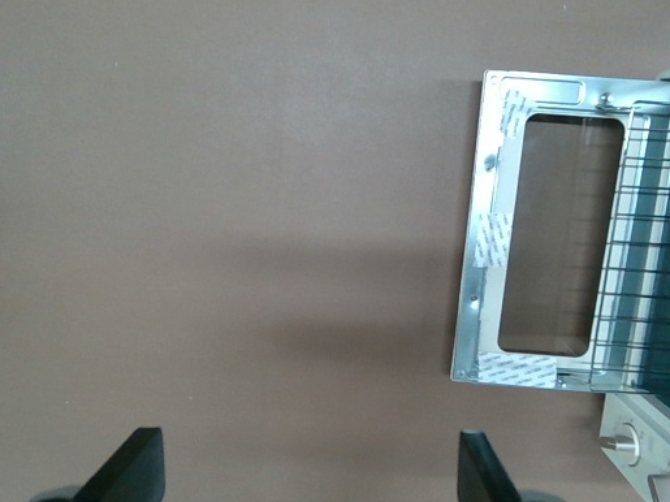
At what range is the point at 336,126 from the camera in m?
0.479

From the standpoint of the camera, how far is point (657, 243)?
44.7 centimetres

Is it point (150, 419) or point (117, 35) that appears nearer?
point (117, 35)

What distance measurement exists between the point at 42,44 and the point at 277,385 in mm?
399

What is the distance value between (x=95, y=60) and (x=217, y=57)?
115mm

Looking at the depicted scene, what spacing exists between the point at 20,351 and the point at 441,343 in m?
0.439

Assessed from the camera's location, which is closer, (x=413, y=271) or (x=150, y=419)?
(x=413, y=271)

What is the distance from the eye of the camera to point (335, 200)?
0.491 m

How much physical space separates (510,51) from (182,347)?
43.5 cm

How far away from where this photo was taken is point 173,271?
1.666 feet

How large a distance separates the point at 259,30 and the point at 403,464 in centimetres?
46.5

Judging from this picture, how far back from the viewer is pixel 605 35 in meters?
0.459

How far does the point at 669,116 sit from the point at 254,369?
456 mm

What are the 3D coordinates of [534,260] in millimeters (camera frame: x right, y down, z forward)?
(200, 10, 496)

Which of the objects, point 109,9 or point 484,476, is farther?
point 109,9

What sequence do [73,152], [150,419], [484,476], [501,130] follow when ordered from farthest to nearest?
[150,419] > [73,152] > [501,130] > [484,476]

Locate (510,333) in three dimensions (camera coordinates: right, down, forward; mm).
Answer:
(181, 85, 509)

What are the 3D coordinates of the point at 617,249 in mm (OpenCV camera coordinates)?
(261, -2, 452)

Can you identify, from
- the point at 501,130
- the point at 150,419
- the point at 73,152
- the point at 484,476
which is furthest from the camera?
the point at 150,419

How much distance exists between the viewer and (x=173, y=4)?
0.465 metres

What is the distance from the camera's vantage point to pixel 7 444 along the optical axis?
54.6 cm

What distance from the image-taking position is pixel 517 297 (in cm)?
50.2

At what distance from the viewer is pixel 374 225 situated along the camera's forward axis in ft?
1.622
